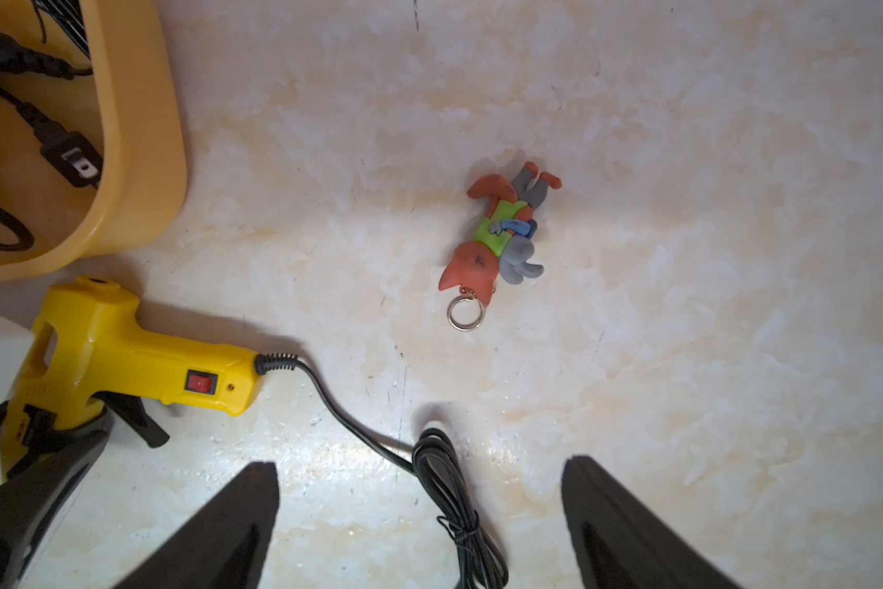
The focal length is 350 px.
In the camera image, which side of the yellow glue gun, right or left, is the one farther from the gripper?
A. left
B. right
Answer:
A
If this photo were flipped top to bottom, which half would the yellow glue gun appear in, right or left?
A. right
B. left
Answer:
B
